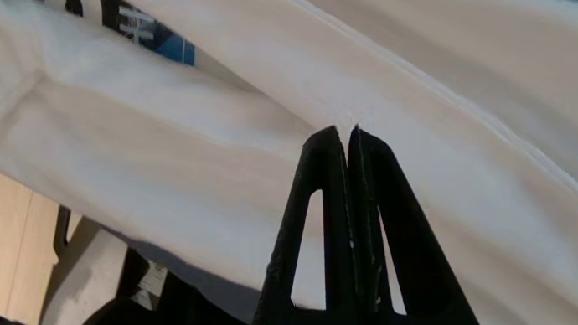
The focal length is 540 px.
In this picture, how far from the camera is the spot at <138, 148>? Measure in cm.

The depth is 24.1 centimeters.

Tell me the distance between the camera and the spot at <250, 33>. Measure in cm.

18.0 centimeters from the camera.

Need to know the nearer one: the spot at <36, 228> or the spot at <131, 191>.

The spot at <131, 191> is closer to the camera.

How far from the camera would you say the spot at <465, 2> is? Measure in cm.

The camera is 15.3 centimeters from the spot at <465, 2>.

